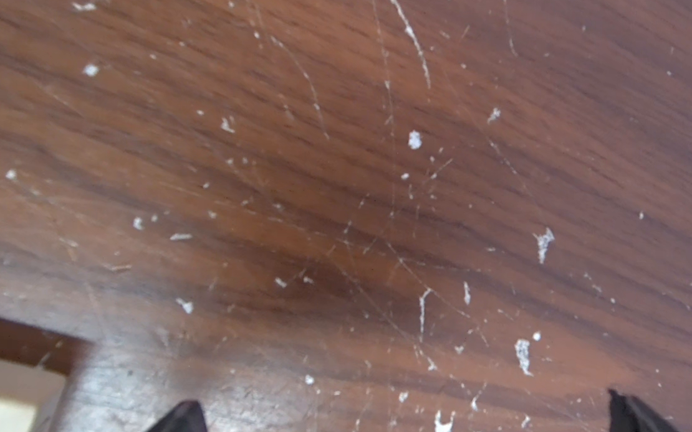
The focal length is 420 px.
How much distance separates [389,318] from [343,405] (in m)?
0.03

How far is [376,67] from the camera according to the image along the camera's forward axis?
0.12m

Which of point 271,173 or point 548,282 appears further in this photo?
point 548,282

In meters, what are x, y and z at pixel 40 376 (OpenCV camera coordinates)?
(-0.073, 0.036, 0.114)

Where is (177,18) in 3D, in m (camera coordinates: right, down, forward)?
(-0.041, -0.047, 0.108)

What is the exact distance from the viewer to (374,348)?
0.13 meters

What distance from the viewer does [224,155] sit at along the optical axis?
11.4 cm

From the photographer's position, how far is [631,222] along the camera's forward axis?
0.461 ft

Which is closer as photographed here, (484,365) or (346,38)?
(346,38)

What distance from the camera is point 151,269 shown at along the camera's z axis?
116 mm

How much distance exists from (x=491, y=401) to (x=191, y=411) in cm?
9.3

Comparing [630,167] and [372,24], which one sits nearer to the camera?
[372,24]

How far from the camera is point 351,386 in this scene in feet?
0.43

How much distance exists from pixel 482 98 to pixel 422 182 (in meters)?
0.03

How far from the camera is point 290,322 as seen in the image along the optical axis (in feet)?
0.41

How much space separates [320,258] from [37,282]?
0.07 m

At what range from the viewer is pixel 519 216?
132mm

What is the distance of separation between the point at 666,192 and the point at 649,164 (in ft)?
0.04

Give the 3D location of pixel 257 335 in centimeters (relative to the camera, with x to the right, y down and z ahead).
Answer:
(-2.4, 3.1, 12.4)

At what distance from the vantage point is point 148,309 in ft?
0.39

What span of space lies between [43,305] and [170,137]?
0.05 metres
